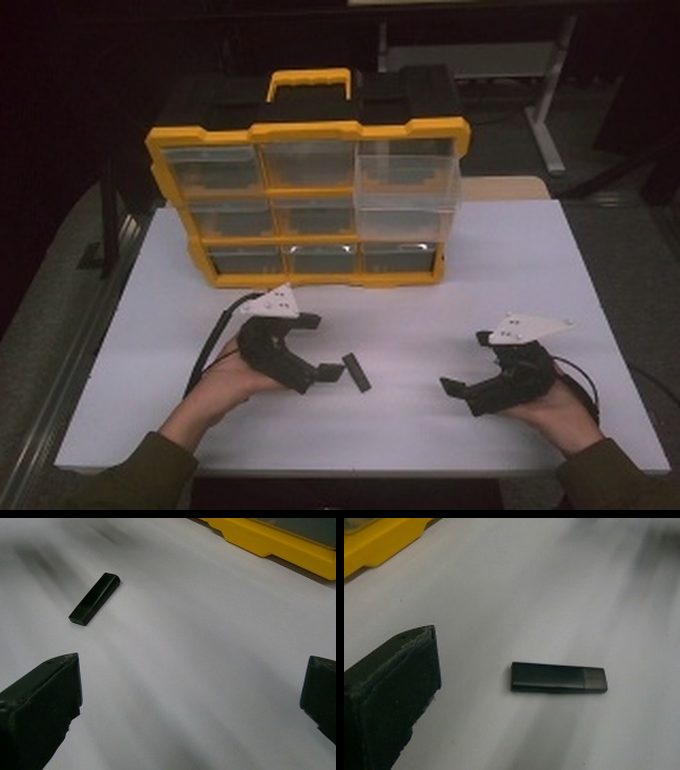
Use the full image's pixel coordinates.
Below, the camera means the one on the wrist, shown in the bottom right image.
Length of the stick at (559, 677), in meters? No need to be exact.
about 0.06 m
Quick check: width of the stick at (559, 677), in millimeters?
about 17 mm
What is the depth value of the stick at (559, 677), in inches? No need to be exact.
about 7 in
